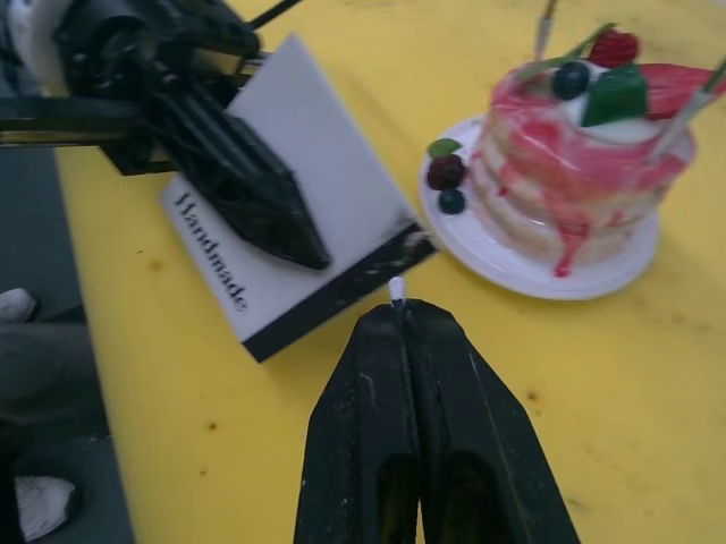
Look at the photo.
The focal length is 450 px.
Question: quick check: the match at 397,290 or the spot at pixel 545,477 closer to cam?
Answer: the spot at pixel 545,477

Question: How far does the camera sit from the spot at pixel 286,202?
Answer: approximately 5.2 inches

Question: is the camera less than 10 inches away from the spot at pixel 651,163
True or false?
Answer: true

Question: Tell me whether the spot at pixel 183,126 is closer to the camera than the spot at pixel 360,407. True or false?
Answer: false

